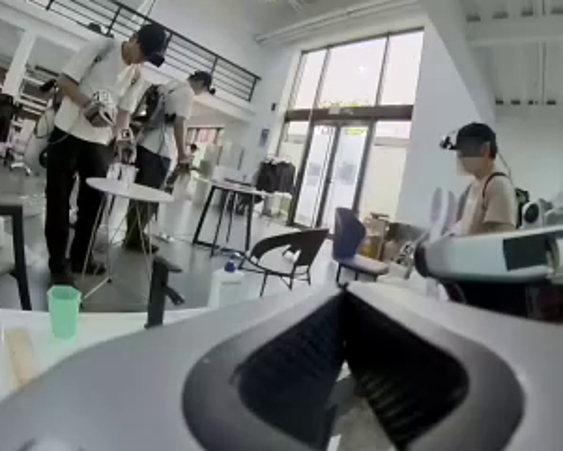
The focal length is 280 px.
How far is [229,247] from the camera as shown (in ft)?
10.690

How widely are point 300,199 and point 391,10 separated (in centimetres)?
426.8

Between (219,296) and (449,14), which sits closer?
(219,296)

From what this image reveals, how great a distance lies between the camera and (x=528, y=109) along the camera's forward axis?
263.6cm

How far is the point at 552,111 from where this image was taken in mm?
2412

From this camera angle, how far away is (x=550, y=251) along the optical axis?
0.135 meters

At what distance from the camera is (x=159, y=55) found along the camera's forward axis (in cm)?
138.7

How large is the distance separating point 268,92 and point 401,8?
12.037ft

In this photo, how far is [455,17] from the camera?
1436 millimetres

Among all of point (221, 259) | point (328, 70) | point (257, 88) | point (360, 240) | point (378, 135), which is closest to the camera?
point (360, 240)

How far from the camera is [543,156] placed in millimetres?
2593

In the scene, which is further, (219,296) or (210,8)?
(210,8)

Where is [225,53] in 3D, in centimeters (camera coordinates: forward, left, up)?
(579.7, 145.1, 389.2)

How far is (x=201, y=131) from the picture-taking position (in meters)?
6.656

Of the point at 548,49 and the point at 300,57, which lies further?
the point at 300,57

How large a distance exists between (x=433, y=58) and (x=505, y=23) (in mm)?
2518

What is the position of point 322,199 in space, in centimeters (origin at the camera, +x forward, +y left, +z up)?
(557.6, -80.6, 50.5)

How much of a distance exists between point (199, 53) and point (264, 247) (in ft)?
18.463

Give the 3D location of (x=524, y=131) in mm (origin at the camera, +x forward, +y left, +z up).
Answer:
(2734, -3188, 1080)

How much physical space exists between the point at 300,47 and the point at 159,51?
18.783 feet

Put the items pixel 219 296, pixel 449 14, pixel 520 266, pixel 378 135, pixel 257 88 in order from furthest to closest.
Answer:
pixel 257 88, pixel 378 135, pixel 449 14, pixel 219 296, pixel 520 266

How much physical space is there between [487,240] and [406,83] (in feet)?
16.754

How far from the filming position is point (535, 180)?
2.694 meters
